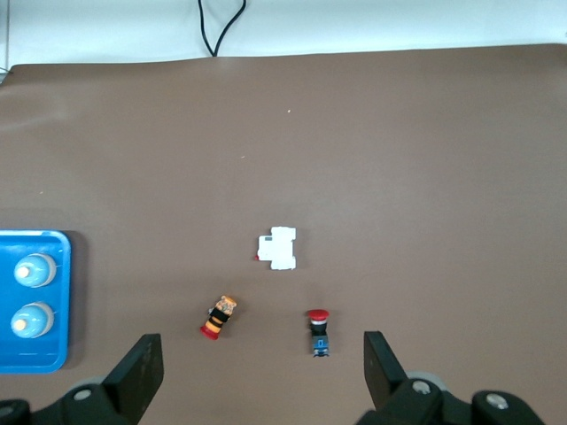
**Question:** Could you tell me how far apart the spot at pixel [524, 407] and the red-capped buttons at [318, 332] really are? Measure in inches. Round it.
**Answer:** 22 in

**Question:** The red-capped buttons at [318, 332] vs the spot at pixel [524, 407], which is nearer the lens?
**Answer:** the spot at pixel [524, 407]

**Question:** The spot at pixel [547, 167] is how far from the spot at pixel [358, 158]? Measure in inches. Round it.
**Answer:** 14 in

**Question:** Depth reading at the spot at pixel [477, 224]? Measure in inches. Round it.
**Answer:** 26 in

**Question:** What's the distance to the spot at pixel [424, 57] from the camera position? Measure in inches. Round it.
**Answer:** 27 in

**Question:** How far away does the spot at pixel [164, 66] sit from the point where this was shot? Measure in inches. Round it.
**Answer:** 27 in

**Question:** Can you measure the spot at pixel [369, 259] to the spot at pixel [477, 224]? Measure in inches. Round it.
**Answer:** 9 in

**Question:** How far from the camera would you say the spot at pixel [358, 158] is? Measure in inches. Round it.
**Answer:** 26 in

